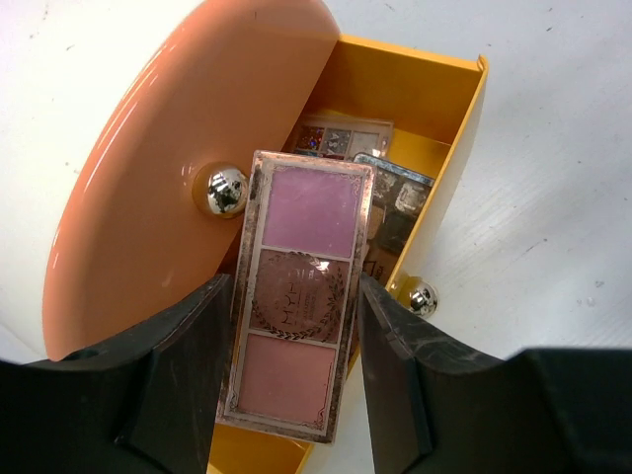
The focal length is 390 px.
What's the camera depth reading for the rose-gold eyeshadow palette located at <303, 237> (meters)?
That's 0.143m.
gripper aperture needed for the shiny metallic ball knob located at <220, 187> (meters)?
The shiny metallic ball knob located at <220, 187>: about 0.020m.
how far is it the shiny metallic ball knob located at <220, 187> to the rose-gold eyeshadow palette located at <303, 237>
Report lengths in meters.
I get 0.036m.
